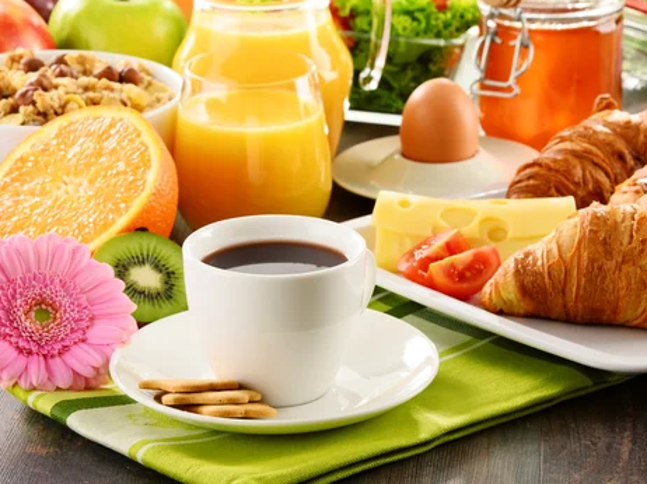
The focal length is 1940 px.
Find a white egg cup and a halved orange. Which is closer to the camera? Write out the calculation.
White egg cup: pixel (422, 175), depth ≈ 108.2 cm
Halved orange: pixel (83, 181), depth ≈ 96.9 cm
Compare the depths: 96.9 < 108.2
Closer to the camera: halved orange
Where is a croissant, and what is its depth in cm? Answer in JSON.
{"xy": [640, 265], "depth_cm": 87.3}
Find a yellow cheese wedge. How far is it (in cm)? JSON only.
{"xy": [462, 217], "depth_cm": 96.6}
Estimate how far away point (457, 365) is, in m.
0.867
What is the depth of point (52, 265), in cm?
85.6
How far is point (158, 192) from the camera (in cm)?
96.2
